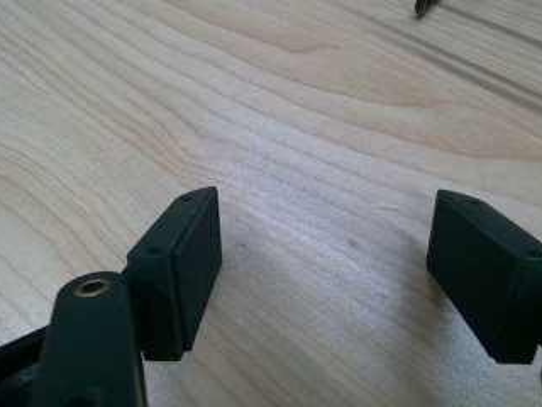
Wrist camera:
In this image, which is closer: the point at (x=507, y=275) or the point at (x=104, y=165)?
point at (x=507, y=275)
How far from the point at (x=160, y=309) is the point at (x=507, y=275) in millimeters? No need to be exact. Number only.
63
Work out which of the point at (x=97, y=302) and the point at (x=244, y=312) is closer to the camera.
point at (x=97, y=302)
